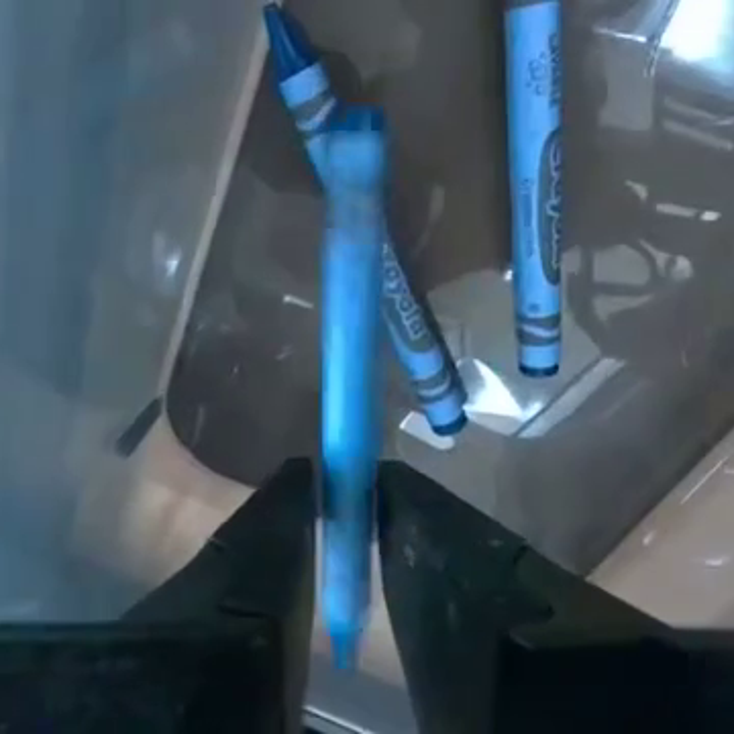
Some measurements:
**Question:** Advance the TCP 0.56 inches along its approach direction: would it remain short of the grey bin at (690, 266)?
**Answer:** yes

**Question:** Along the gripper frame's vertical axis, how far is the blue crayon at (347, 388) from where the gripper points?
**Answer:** Around 0.8 inches up, I think.

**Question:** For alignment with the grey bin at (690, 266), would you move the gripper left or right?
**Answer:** It's right for the grey bin at (690, 266).

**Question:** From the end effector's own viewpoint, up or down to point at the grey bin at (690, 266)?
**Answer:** Needs to go up.

